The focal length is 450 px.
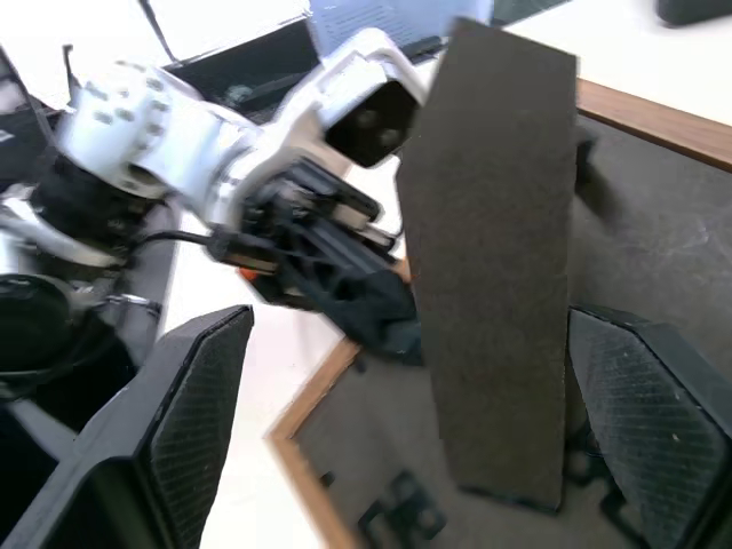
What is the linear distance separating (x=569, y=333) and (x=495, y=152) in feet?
0.149

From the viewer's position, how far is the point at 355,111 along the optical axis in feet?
0.620

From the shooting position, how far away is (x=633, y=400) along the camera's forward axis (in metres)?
0.077

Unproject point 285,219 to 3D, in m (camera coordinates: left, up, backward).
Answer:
(0.031, 0.023, -0.185)

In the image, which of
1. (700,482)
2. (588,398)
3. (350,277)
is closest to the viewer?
(700,482)

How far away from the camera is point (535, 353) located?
11.3 cm

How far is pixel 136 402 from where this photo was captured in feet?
0.210

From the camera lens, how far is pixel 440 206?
112 millimetres

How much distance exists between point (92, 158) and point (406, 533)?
21.6 cm

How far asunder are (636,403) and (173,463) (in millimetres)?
74

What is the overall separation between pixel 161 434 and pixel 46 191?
0.231 metres

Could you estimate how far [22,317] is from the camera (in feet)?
0.826

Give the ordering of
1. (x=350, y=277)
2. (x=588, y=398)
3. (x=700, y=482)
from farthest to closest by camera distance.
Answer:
1. (x=350, y=277)
2. (x=588, y=398)
3. (x=700, y=482)

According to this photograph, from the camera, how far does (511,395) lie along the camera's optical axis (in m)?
0.122

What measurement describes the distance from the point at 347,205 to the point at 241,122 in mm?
71

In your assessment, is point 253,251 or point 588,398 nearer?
point 588,398

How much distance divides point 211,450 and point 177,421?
0.014 metres

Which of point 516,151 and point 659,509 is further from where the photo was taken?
point 516,151

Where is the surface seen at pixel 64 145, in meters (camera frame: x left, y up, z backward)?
(0.145, 0.063, -0.218)

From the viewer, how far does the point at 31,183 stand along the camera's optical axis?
24.3 centimetres

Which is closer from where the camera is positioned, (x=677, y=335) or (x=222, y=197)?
(x=677, y=335)

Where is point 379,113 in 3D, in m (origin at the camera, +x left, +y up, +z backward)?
(-0.008, 0.068, -0.191)

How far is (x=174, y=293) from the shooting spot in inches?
17.51
